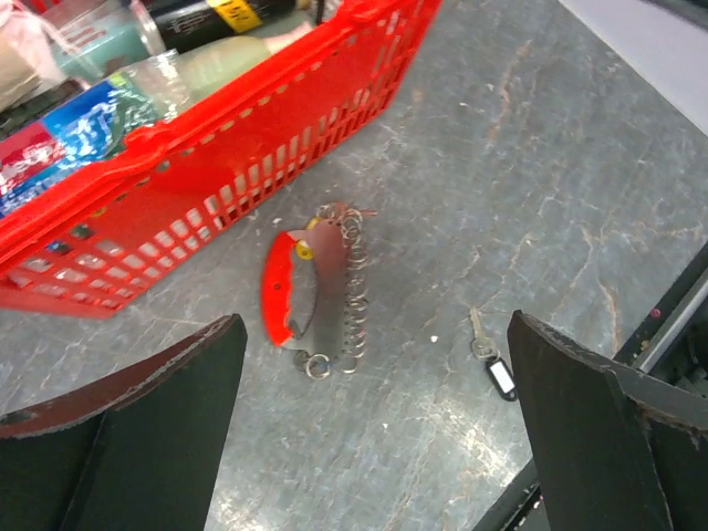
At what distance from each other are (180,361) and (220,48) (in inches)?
15.49

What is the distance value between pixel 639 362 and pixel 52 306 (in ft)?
1.817

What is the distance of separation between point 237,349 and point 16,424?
0.239 feet

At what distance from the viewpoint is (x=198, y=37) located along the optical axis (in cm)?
44.4

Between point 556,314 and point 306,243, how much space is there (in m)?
0.279

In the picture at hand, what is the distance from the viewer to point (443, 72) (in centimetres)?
58.4

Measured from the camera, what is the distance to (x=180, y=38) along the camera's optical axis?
436 mm

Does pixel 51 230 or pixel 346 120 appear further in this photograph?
pixel 346 120

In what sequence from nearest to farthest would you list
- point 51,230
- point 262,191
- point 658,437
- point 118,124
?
point 658,437, point 51,230, point 118,124, point 262,191

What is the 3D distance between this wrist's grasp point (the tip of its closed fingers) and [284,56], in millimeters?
206

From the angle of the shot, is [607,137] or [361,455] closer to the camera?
[361,455]

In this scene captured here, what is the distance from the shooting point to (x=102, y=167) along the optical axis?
250 mm

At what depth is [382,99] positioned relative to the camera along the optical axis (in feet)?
1.655

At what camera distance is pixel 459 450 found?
1.496 feet

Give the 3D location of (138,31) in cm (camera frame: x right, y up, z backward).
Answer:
(-19.6, 21.4, -44.6)

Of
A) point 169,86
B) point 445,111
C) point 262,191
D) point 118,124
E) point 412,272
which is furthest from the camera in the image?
point 445,111

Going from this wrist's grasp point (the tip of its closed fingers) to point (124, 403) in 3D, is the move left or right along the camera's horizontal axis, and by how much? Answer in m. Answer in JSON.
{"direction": "left", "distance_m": 0.046}

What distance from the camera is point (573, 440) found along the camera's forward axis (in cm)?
9.8

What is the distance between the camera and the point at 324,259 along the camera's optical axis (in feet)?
1.628

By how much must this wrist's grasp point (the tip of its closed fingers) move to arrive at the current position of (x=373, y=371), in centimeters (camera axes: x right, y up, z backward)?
(1.2, -8.5, -32.2)

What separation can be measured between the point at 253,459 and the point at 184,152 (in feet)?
0.927

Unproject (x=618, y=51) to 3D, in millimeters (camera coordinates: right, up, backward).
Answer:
(373, 302, -646)

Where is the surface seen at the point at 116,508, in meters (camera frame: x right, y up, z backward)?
(-0.038, -0.039, -0.079)

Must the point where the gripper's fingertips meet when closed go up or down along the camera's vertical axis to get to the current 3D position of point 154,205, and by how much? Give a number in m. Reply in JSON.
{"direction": "up", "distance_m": 0.060}

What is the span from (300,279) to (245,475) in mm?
189

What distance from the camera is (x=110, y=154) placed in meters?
0.320

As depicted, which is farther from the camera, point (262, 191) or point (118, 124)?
point (262, 191)
